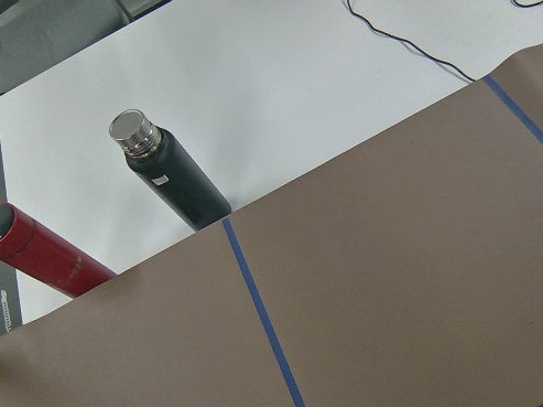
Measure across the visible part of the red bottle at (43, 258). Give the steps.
Real size: about 6.0 cm
Endpoints: (32, 276), (58, 236)
Apparent size = sqrt((58 - 32)^2 + (276 - 236)^2) = 48 px
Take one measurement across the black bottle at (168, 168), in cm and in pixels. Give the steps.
Real size: about 6.4 cm
Endpoints: (151, 187), (185, 152)
Apparent size = sqrt((185 - 151)^2 + (187 - 152)^2) = 49 px
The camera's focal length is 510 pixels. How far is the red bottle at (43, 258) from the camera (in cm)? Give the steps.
Distance from the camera = focal length * real size / apparent size = 510 * 6.0 / 48 = 63.8 cm
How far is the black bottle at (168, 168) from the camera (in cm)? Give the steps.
Distance from the camera = focal length * real size / apparent size = 510 * 6.4 / 49 = 66.6 cm
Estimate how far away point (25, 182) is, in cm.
96.2
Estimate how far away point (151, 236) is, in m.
0.83
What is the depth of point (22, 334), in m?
0.68
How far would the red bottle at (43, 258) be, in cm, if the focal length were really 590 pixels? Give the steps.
Distance from the camera = focal length * real size / apparent size = 590 * 6.0 / 48 = 73.8 cm
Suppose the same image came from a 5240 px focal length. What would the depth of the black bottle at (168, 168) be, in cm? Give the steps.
Distance from the camera = focal length * real size / apparent size = 5240 * 6.4 / 49 = 684.4 cm
